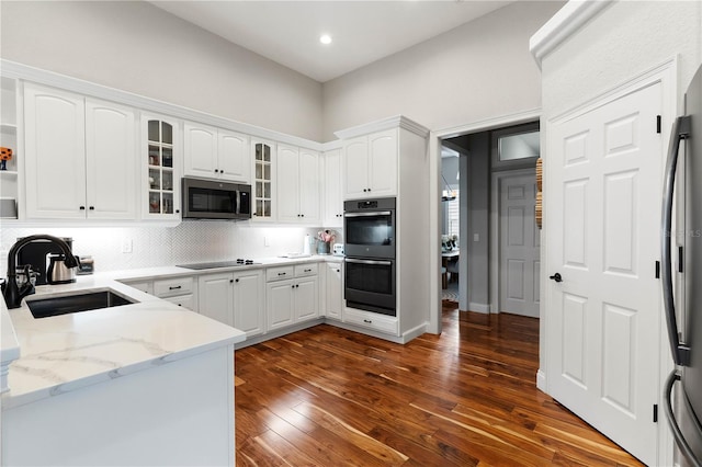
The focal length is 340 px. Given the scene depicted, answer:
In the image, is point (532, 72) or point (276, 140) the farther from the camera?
point (276, 140)

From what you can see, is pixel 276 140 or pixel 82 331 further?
pixel 276 140

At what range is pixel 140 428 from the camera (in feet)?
3.26

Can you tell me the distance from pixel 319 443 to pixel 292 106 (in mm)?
4126

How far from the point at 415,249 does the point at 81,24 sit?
3.79 metres

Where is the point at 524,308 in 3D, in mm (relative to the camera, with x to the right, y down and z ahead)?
(2440, 1055, 4812)

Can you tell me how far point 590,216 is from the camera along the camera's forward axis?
2.18 metres

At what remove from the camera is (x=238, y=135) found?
375 centimetres

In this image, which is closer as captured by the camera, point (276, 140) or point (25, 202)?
point (25, 202)

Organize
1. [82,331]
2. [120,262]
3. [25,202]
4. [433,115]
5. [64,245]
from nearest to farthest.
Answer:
1. [82,331]
2. [64,245]
3. [25,202]
4. [120,262]
5. [433,115]

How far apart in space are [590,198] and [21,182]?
3.90 meters

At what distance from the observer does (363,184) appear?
3961 mm

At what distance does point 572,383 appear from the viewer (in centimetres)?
232

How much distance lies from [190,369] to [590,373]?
2.34 metres

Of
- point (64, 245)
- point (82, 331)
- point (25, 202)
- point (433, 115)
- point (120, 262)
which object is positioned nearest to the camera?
point (82, 331)

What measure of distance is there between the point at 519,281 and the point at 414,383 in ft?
9.28

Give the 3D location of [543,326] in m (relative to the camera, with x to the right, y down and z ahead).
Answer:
(1.47, 0.71, 2.62)

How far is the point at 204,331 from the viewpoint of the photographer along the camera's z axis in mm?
1220

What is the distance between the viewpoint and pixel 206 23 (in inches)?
146

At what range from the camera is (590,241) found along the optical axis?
7.16 feet

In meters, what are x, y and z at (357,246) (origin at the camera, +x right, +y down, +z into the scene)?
(0.07, 0.15, 4.04)

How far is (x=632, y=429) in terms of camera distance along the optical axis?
6.23 feet

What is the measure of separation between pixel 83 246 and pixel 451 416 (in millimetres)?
3287
